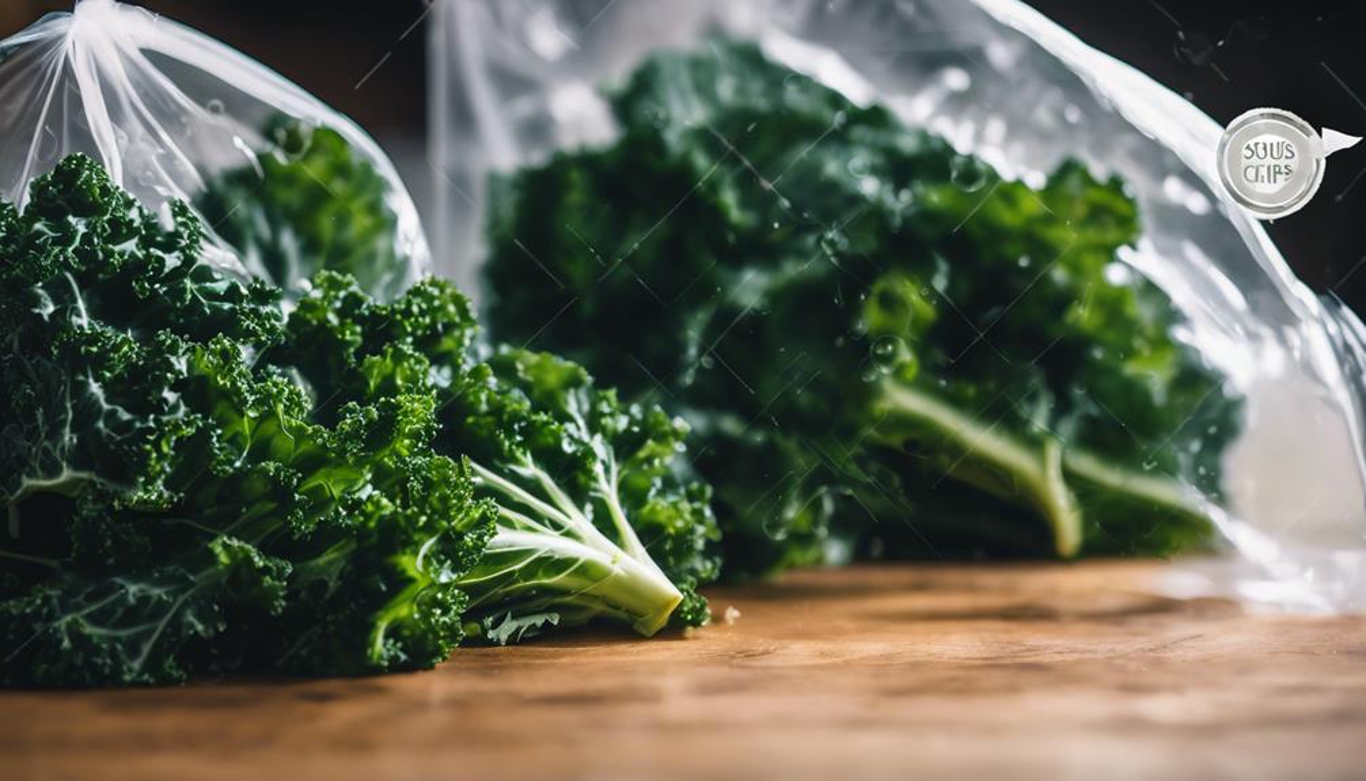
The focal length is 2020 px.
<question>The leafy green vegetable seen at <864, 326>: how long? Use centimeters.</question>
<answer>26.5 cm.</answer>
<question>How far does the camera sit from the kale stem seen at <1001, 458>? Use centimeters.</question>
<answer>68.8 cm.</answer>
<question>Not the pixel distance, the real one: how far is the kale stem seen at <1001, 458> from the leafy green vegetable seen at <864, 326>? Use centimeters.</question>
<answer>6.9 cm.</answer>
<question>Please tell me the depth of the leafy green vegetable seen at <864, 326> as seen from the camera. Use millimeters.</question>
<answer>665 mm.</answer>
